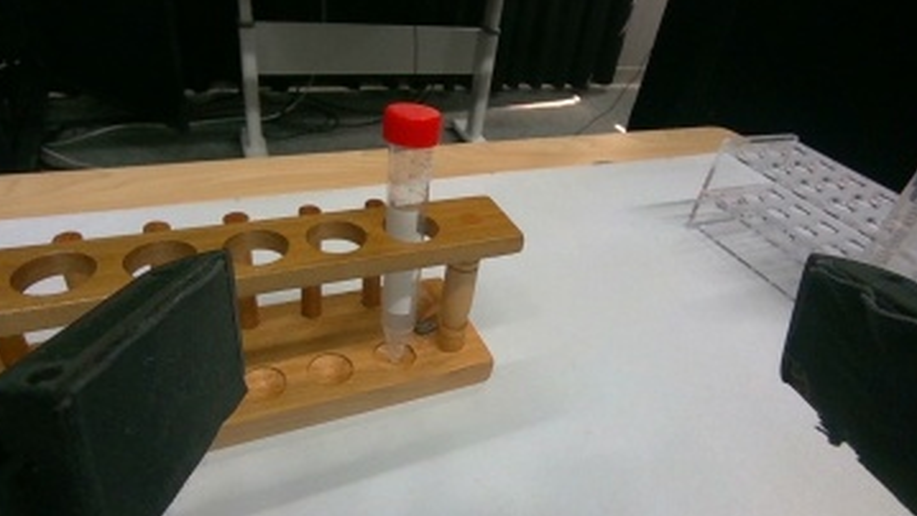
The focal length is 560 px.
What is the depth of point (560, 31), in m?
2.397
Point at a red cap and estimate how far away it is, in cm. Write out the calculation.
Location: (412, 118)
Edge pixels: (384, 125), (440, 125)
Size in the image = 440 − 384 = 56 px
Physical size ≈ 2.0 cm
Distance = focal length × physical size ÷ size in the image = 560 × 2.0 ÷ 56 = 20.0 cm
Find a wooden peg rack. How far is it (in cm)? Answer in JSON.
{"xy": [323, 376], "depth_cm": 24.6}
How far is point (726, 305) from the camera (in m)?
0.357
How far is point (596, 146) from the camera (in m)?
0.593
